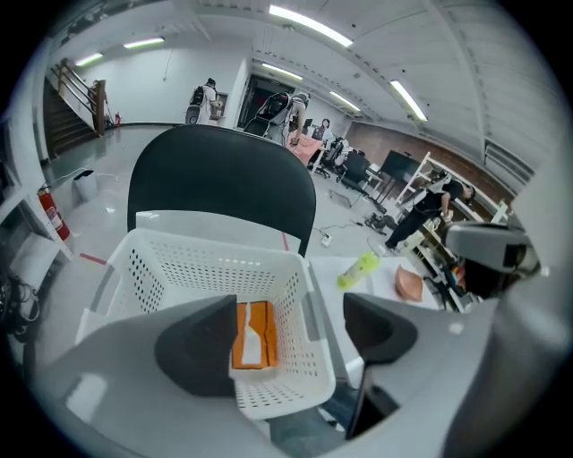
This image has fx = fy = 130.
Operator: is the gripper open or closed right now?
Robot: Open
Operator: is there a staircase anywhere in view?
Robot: Yes, there's a staircase at the far left.
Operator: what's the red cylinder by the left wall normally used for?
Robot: Putting out fires
Operator: Not the pixel distance, the real one: how far is the spot at (274, 149) from the white perforated basket at pixel (216, 246)? [m] Tell me briefly.
Robot: Roughly 0.229 m in a straight line.
